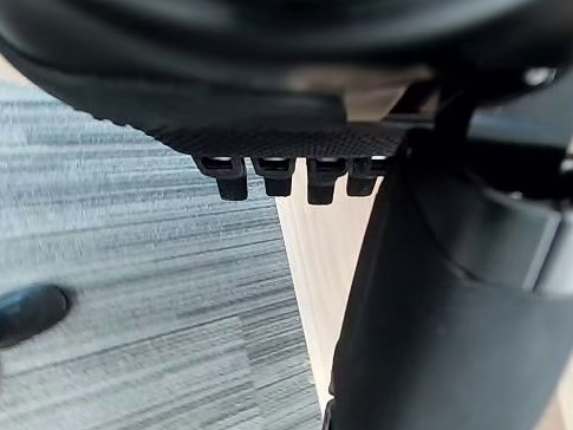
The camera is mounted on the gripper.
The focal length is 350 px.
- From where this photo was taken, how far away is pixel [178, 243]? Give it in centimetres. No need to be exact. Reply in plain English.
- 60cm.
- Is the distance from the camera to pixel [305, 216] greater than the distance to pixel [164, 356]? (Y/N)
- Y
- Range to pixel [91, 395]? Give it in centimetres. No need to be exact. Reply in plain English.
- I'd estimate 50cm.
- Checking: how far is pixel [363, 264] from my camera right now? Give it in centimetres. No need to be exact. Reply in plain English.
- Approximately 6cm.
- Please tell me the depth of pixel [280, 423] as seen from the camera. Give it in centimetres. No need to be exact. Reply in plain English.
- 60cm or so.
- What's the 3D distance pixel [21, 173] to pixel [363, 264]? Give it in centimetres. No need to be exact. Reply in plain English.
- Around 61cm.
